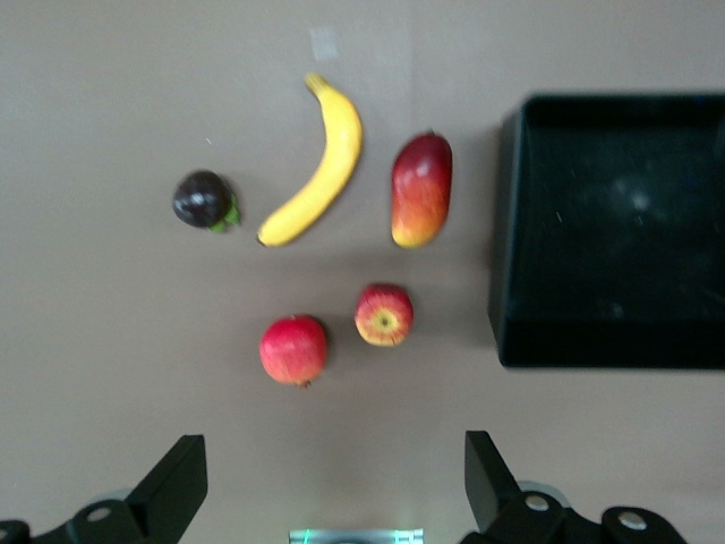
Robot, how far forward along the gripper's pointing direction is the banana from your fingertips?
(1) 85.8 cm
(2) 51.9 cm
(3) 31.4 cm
3
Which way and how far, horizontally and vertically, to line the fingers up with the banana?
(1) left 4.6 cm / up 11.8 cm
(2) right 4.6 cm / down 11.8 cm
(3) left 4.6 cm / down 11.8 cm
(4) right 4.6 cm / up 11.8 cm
1
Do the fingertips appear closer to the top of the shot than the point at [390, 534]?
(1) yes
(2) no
1
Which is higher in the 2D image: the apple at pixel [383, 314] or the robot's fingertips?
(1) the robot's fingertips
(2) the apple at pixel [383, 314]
2
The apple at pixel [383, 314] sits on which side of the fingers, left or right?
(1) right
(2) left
1
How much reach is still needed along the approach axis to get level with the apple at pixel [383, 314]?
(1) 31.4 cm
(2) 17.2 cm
1
